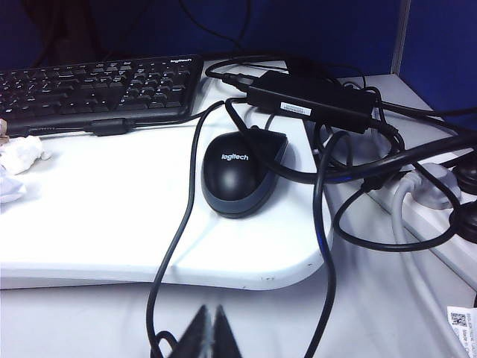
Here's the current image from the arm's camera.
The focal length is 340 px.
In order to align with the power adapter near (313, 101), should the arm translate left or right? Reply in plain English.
In the photo, the power adapter near (313, 101) is found to the right of the gripper.

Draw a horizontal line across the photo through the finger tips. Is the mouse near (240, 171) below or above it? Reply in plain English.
The mouse near (240, 171) appears above the finger tips in the photo.

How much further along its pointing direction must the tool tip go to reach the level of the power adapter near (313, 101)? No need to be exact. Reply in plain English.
Only counting the approach direction, the power adapter near (313, 101) is forward of the fingertip plane by 279 millimeters.

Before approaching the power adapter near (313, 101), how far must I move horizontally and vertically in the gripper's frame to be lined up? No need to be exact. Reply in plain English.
The in-plane displacement from the gripper axis to the power adapter near (313, 101) amounts to 76 millimeters right and 34 millimeters down.

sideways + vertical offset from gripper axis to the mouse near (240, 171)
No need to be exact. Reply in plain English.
The sideways and vertical offset from the gripper's axis to the mouse near (240, 171) is 4 millimeters right and 37 millimeters down.

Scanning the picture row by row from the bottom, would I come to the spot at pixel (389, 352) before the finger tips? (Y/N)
Y.

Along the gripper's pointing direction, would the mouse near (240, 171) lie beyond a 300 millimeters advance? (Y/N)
N

